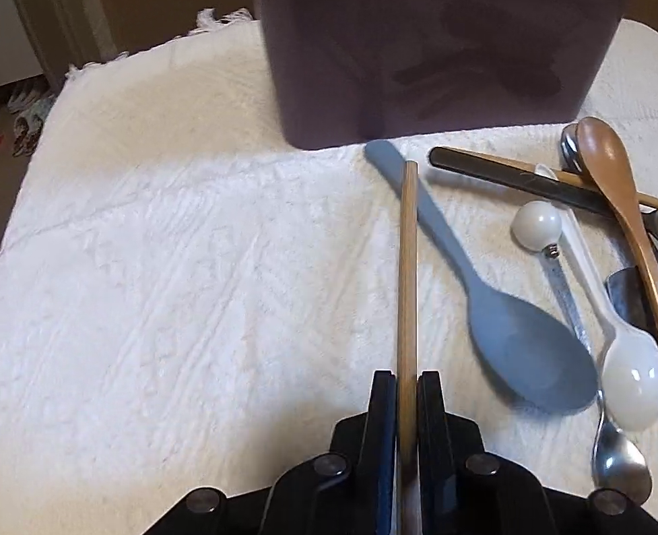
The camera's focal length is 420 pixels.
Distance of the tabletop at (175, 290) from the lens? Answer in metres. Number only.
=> 0.177
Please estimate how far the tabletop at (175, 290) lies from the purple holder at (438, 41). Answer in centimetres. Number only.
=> 15.9
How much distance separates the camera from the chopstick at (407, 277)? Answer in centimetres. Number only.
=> 15.8
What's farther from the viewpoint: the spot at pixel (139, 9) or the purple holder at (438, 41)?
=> spot at pixel (139, 9)
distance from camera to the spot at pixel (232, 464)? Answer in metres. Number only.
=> 0.138
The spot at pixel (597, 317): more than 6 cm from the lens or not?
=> yes
